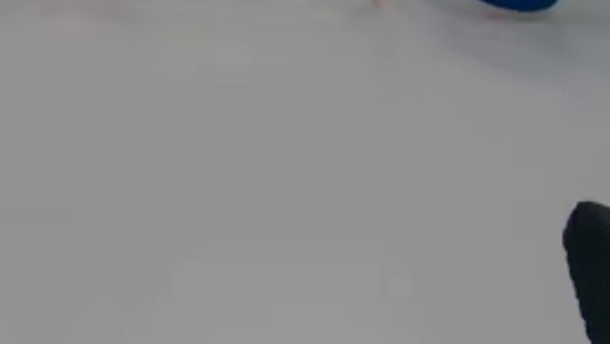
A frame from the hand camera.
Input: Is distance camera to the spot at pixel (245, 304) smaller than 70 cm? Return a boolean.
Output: True
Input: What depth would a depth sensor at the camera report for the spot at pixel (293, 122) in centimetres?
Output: About 40.2 cm
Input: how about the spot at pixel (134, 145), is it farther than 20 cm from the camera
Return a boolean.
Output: True
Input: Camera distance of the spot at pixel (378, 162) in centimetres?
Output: About 38.2 cm
